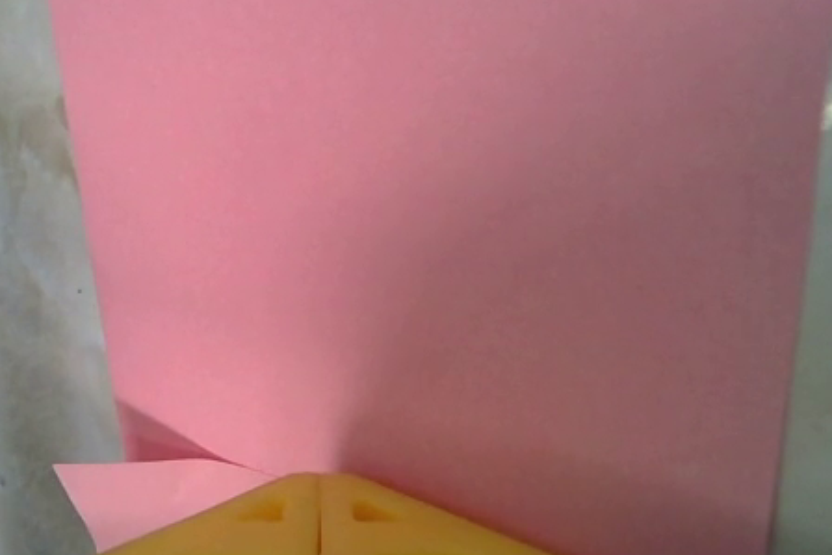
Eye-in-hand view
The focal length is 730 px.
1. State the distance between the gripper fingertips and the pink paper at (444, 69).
57 mm
